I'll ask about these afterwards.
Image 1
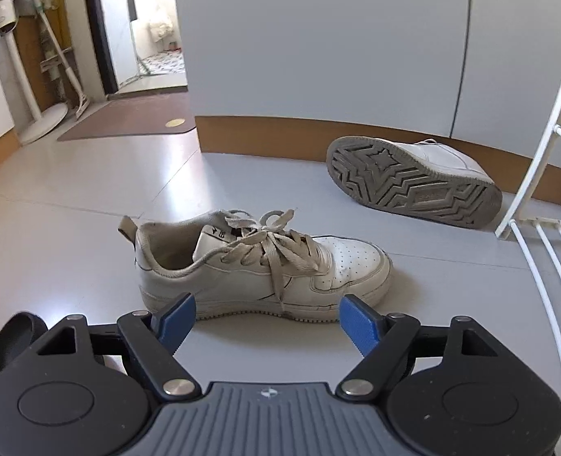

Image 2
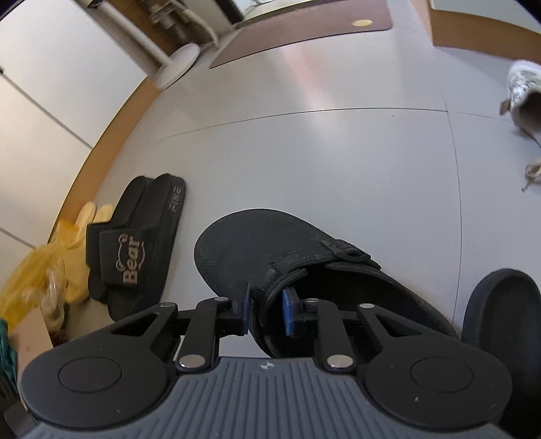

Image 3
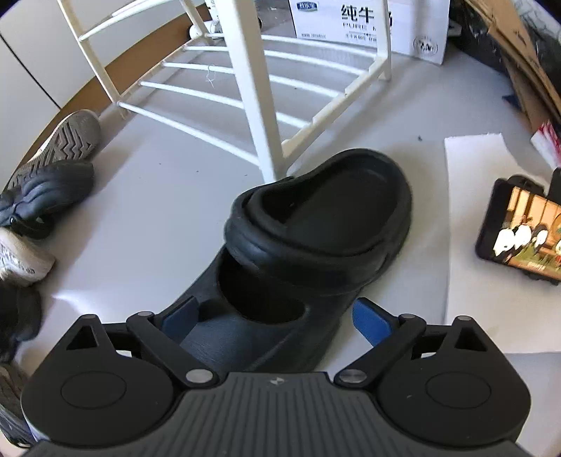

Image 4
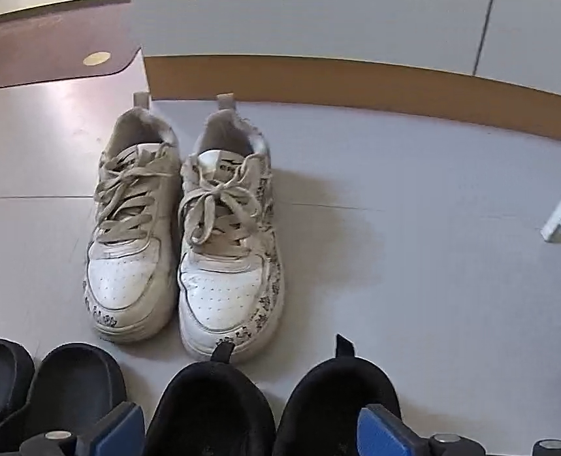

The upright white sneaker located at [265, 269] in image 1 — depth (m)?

0.279 meters.

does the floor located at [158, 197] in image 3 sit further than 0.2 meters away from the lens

Yes.

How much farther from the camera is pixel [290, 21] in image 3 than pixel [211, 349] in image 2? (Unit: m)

0.387 meters.

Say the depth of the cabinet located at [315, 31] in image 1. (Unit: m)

0.404 meters.

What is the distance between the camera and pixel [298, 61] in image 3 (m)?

0.371 meters.

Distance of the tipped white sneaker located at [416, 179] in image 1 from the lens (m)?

0.413 meters.

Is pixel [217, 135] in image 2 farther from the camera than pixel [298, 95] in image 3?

Yes.

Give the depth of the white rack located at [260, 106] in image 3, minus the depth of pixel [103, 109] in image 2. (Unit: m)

-0.460 meters.

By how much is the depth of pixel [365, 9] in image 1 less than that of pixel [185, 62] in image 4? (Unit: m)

0.348 meters.

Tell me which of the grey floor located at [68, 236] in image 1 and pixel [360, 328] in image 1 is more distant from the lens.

The grey floor located at [68, 236] in image 1.

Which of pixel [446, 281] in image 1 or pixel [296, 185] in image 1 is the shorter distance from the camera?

Pixel [446, 281] in image 1.

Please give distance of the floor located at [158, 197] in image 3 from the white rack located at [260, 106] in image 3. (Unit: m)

0.212 meters.

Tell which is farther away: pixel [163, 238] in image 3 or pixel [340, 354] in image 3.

Pixel [163, 238] in image 3.

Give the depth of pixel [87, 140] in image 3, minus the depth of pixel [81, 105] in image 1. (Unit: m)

-0.634 meters.

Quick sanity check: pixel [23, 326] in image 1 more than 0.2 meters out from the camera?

Yes.

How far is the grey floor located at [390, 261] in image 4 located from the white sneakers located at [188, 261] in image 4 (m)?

0.229 meters.

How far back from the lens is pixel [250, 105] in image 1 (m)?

0.521 meters.

